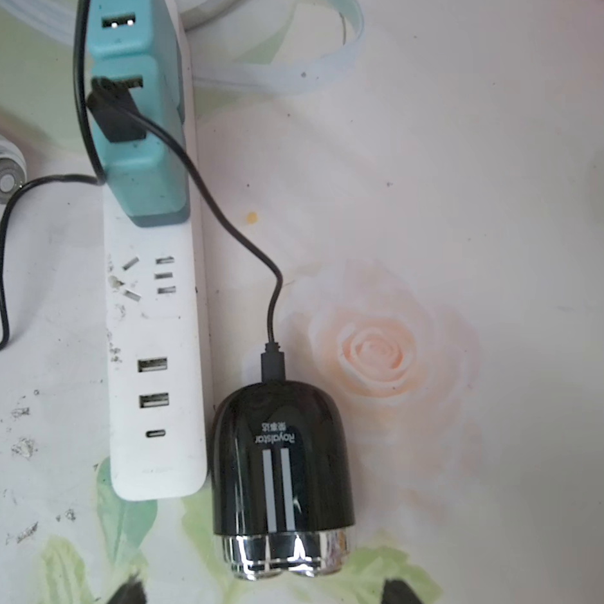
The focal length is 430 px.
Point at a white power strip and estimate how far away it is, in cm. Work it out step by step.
Pixel: (155, 259)
Edges: (108, 342), (207, 339)
Apparent size = √((207 - 108)² + (342 - 339)²) = 99 px
Real size ≈ 4.3 cm
Distance from the camera = focal length · real size / apparent size = 430 · 4.3 / 99 = 18.7 cm
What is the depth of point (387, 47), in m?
0.23
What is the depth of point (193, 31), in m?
0.24
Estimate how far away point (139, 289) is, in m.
0.19
